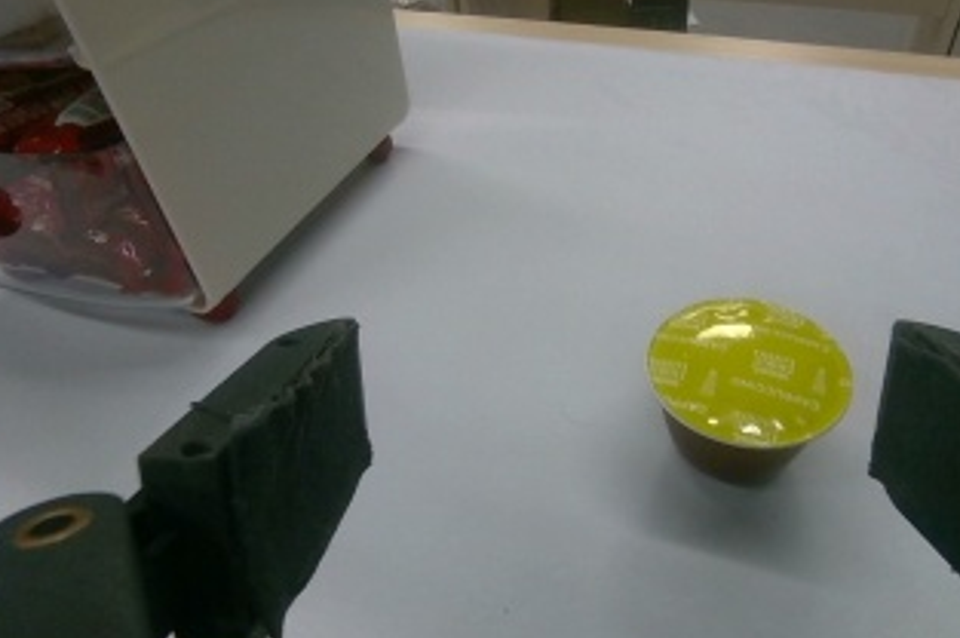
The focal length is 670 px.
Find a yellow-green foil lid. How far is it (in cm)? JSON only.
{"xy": [749, 388], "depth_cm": 16.7}
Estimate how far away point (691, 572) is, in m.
0.17
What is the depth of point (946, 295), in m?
0.25
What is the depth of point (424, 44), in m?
0.45
